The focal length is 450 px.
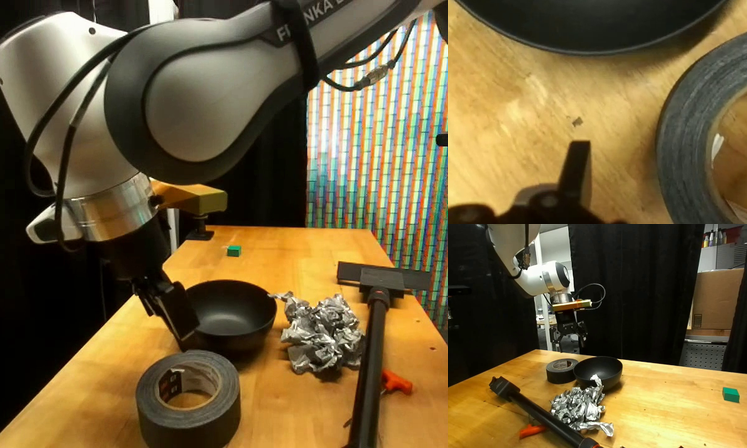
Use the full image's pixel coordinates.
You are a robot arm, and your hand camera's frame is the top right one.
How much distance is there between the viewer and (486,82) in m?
0.271

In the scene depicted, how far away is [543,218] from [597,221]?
0.045 ft

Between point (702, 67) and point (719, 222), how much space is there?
73mm

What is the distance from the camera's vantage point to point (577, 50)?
0.629ft

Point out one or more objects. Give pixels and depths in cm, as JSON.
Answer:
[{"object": "bowl", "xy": [597, 19], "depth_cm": 24.1}, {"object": "tape", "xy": [684, 150], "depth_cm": 20.7}]

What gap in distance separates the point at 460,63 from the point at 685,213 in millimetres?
158

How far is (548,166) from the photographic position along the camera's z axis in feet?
0.883

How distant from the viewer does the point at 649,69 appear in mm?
258

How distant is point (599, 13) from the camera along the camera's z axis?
246mm

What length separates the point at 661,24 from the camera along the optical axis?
20.6cm

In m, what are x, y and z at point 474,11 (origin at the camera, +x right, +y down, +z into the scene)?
(-0.053, -0.043, 0.196)

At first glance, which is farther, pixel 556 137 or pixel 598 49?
pixel 556 137

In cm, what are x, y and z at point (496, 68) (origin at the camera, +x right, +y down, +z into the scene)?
(-5.9, -2.6, 27.0)

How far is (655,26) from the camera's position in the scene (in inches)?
8.18

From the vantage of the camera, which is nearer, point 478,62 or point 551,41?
point 551,41

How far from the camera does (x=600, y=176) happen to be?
0.265 metres

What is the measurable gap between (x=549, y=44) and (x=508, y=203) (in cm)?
11.8
